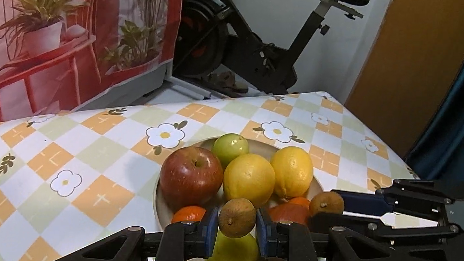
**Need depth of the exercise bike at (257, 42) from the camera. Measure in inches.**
about 35.5 in

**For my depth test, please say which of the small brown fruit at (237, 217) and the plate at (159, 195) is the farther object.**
the plate

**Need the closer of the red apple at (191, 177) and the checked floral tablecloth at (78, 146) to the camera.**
the red apple

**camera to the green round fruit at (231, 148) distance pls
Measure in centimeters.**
about 27.8 cm

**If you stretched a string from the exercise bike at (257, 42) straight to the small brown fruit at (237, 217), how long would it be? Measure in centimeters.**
about 90.2 cm

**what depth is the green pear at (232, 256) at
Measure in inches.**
about 7.3 in

